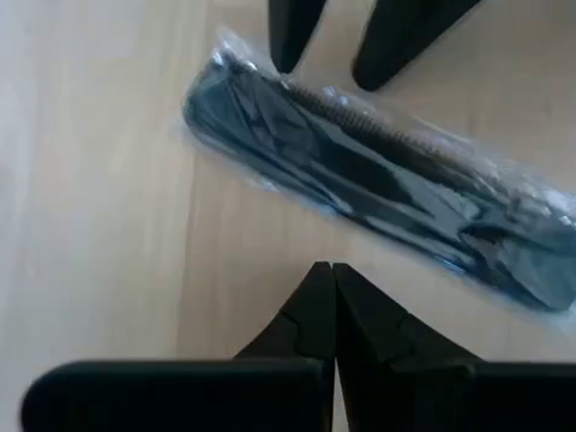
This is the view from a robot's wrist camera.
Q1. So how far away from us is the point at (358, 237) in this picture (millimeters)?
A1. approximately 113 mm

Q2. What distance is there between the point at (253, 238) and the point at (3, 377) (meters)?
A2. approximately 0.079 m

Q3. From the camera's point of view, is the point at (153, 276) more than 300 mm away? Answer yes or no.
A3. no

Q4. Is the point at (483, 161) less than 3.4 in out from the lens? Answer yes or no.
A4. no

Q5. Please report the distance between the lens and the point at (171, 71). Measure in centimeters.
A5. approximately 11.9 cm

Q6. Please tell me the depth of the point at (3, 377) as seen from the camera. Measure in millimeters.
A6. approximately 110 mm

